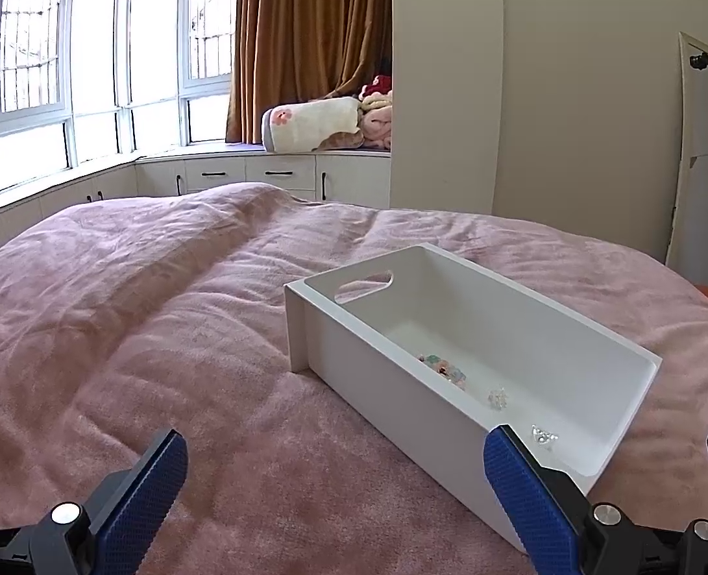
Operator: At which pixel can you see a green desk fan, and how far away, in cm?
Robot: Not in frame
Operator: Is the pink bedspread @ x=82, y=330 or point x=21, y=435 the nearer one?
Robot: Point x=21, y=435
Operator: Where along the depth axis is point x=385, y=500, counting from the camera?
Robot: ~25.9 centimetres
